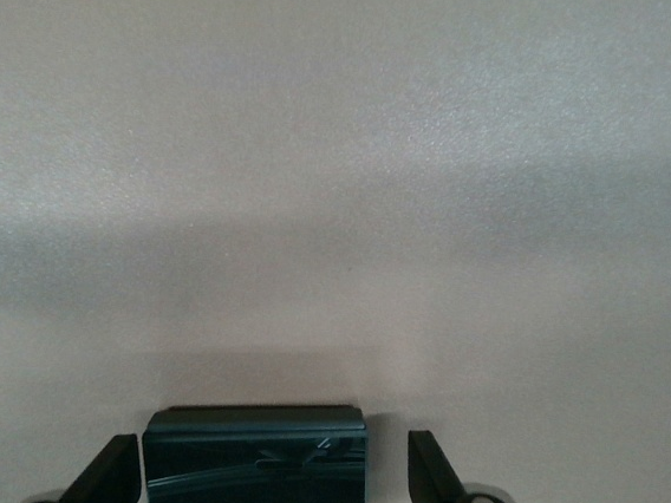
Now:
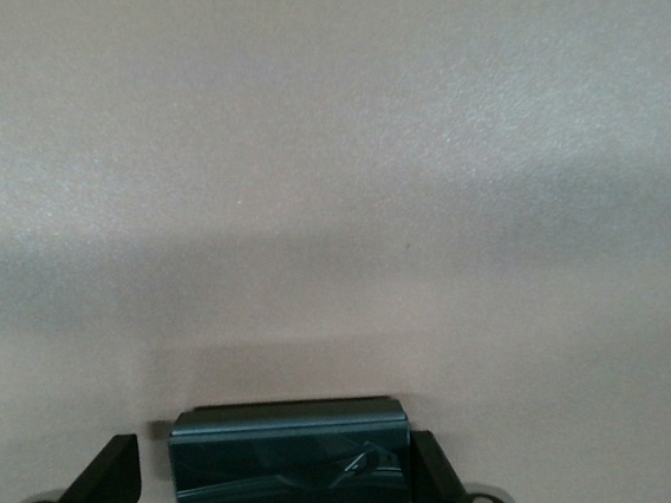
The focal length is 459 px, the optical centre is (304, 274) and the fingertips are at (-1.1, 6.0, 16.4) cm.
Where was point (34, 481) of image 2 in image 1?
[26, 470]
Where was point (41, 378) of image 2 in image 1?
[35, 363]
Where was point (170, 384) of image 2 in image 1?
[150, 379]
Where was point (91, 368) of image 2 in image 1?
[81, 357]
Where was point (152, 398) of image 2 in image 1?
[134, 392]
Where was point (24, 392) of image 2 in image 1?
[16, 380]
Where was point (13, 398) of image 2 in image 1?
[5, 385]
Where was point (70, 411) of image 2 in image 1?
[59, 401]
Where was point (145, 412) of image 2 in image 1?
[127, 406]
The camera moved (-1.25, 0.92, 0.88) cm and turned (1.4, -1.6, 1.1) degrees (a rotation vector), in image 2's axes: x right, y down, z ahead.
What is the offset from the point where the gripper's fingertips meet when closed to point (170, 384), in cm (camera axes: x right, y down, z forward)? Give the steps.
Match in image 1: (150, 379)
Lens distortion: small
Without the rotation = (150, 379) rotated by (-1.4, 1.6, -1.1) degrees = (165, 393)
Shift in y = 393 - 384 = 9 px, too small to triangulate
Estimated depth: about 14.4 cm
Right of the camera = (x - centre x) * depth / focal length = (170 - 304) * 14.4 / 459 = -4.2 cm
Down from the camera = (y - centre y) * depth / focal length = (384 - 274) * 14.4 / 459 = 3.5 cm
Offset = (right, down, depth) - fingertips = (-4.2, 3.5, 14.4) - (-1.1, 6.0, 16.4) = (-3.1, -2.5, -2.0) cm
Would closing now pinch that exact spot? no
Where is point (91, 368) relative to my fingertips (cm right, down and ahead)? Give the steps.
Match in image 1: (81, 357)
Lens distortion: small
Without the rotation = (81, 357) rotated by (-1.4, 1.6, -1.1) degrees = (97, 372)
Shift in x = 97 - 91 = 6 px, too small to triangulate
Estimated depth: about 14.4 cm
Right of the camera = (x - centre x) * depth / focal length = (91 - 304) * 14.4 / 459 = -6.7 cm
Down from the camera = (y - centre y) * depth / focal length = (368 - 274) * 14.4 / 459 = 2.9 cm
Offset = (right, down, depth) - fingertips = (-6.7, 2.9, 14.4) - (-1.1, 6.0, 16.4) = (-5.6, -3.1, -2.0) cm
Would closing now pinch that exact spot? no
